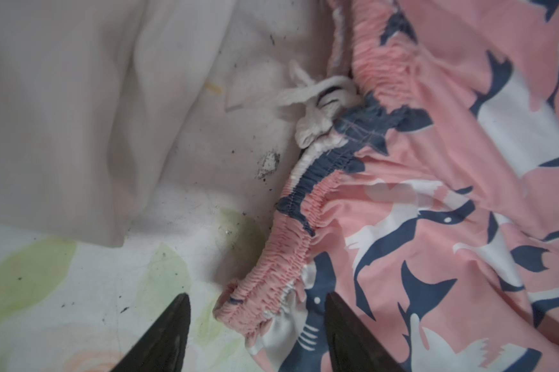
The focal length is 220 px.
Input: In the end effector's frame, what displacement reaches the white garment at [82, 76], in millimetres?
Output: The hand-frame displacement from the fingertips to the white garment at [82, 76] is 59 millimetres to the left, 86 millimetres up and 20 millimetres forward.
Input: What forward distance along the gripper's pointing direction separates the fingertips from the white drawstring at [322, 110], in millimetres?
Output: It's 43 millimetres.
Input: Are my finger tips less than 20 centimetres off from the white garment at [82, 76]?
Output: Yes.
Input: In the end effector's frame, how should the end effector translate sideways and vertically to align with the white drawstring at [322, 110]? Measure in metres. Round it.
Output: It's 0.03 metres to the right and 0.07 metres up in the gripper's frame.
